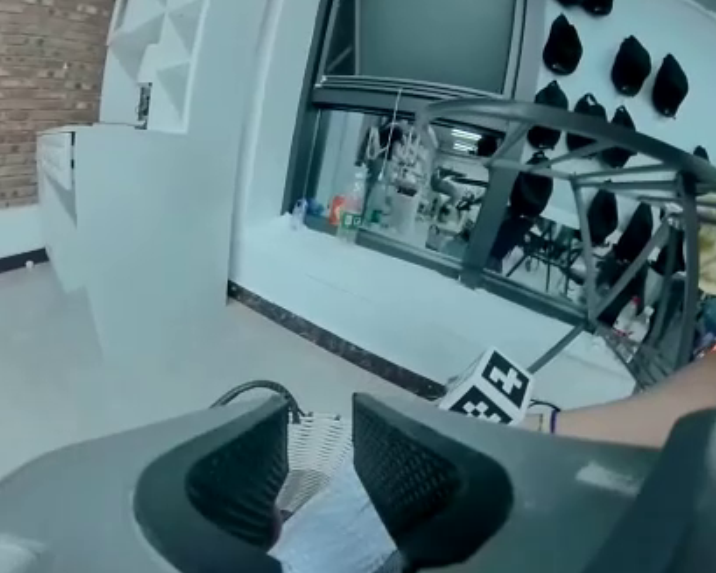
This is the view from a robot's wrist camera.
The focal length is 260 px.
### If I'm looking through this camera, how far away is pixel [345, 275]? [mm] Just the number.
1008

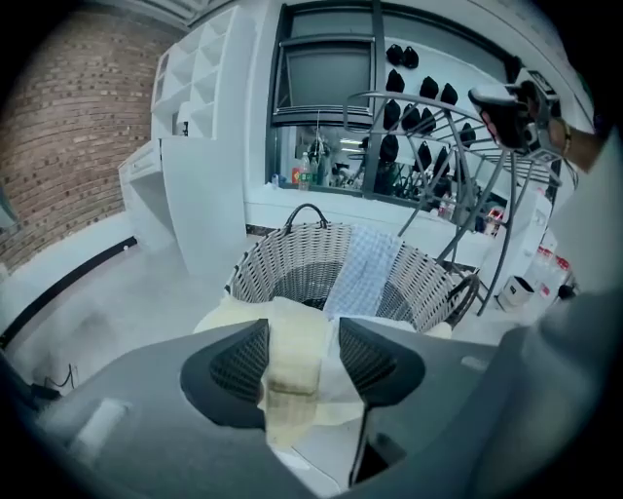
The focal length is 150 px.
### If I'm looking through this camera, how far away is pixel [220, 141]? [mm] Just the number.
715

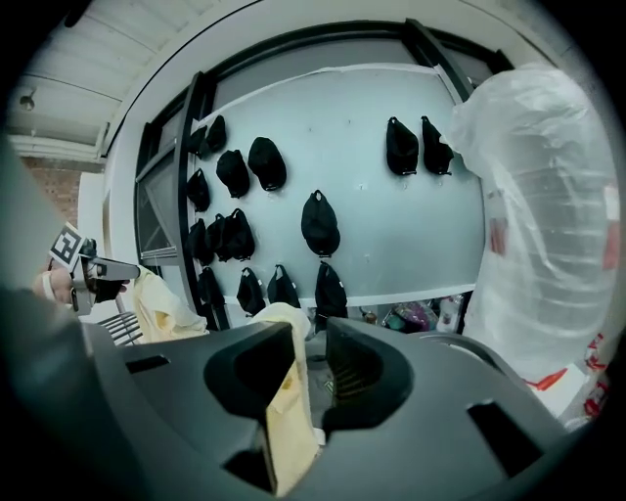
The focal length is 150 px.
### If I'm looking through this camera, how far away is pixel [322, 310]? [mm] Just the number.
612

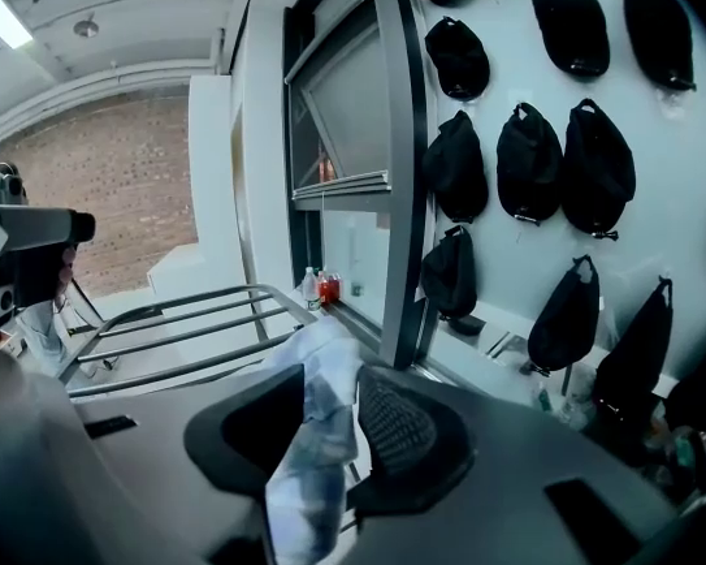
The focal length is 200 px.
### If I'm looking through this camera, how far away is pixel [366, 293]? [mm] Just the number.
1132

